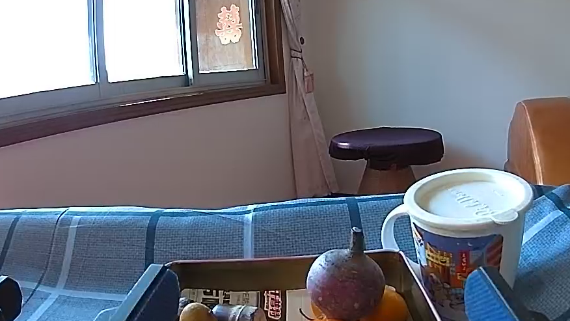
**Is the purple fruit at (346, 282) narrow enough to fit between fingers with a 100 mm opening? Write 1 for yes and 0 for no.**
1

**Does the mug have to shift right or left so it's in the horizontal middle of the photo?**
left

**Imagine someone sliding the mug over to the purple fruit at (346, 282). Right or left, in the image?**
left

**in the photo, does the purple fruit at (346, 282) have to go down or up to get to the mug?**
up

